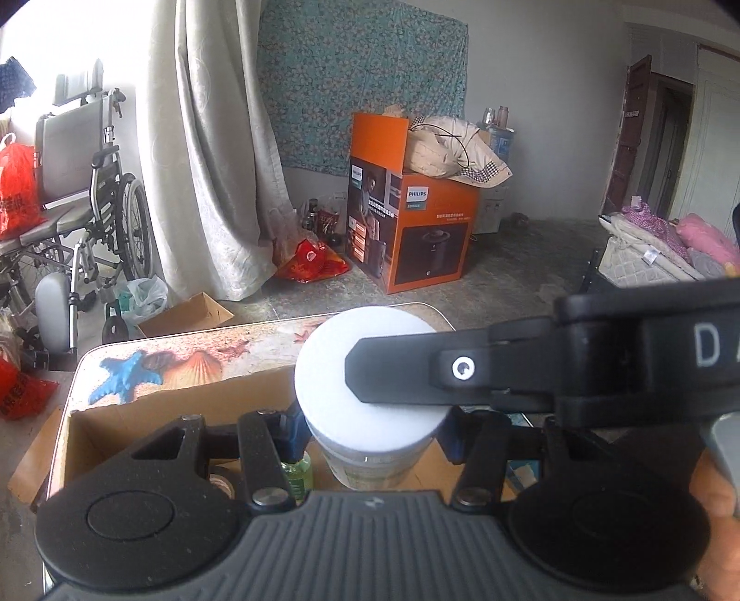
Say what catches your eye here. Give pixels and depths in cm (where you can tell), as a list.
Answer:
- green bottle (296,476)
- white-lidded jar (370,407): 9.3 cm
- open cardboard box (153,416): 24.2 cm

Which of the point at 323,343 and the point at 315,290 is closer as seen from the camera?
the point at 323,343

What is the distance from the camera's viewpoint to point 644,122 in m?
2.083

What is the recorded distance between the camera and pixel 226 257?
1.201 m

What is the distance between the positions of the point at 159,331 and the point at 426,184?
3.745 feet

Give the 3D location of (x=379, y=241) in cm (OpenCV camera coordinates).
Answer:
(2.0, -29.9, 144.9)

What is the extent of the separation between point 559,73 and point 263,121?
2211 mm

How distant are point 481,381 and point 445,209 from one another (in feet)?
4.528

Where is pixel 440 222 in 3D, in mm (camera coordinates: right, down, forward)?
(273, -372, 1391)

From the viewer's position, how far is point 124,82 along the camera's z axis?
3.357ft

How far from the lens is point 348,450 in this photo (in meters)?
0.088

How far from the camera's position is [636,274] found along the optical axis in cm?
109.1

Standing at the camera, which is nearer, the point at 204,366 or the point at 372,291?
the point at 204,366

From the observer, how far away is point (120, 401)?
0.329 metres

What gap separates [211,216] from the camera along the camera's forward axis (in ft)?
3.562

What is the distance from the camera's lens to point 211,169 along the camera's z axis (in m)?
1.015

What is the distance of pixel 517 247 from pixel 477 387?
7.275 ft
